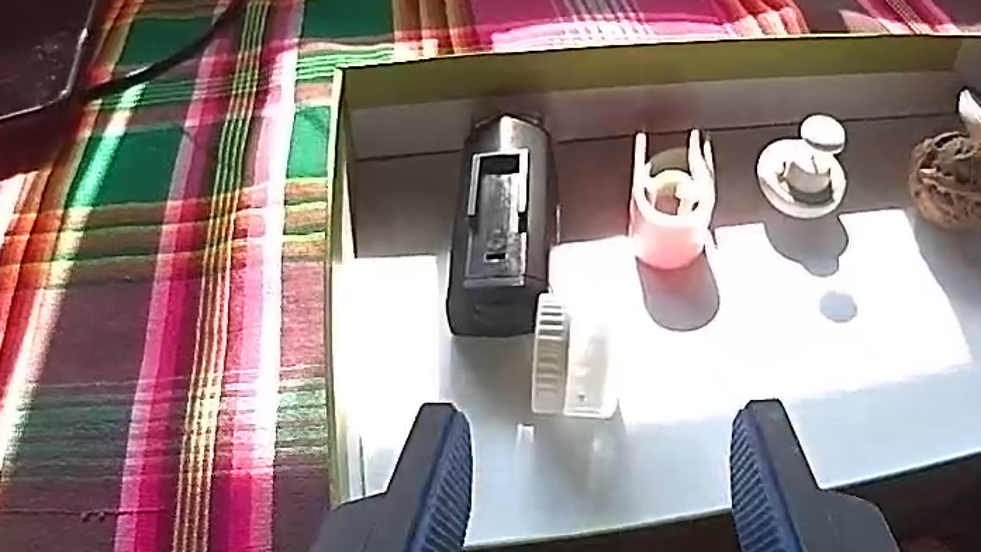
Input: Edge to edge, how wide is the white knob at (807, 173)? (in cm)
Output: Side to side, the width of the white knob at (807, 173) is about 2.6 centimetres.
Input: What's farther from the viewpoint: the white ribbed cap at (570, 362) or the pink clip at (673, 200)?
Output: Ranking the white ribbed cap at (570, 362) and the pink clip at (673, 200) by depth, the farther comes out as the pink clip.
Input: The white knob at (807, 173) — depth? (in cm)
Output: In camera coordinates, the white knob at (807, 173) has a depth of 24.3 centimetres.
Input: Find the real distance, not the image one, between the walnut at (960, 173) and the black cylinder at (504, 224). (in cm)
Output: The walnut at (960, 173) and the black cylinder at (504, 224) sit about 13.2 centimetres from each other.
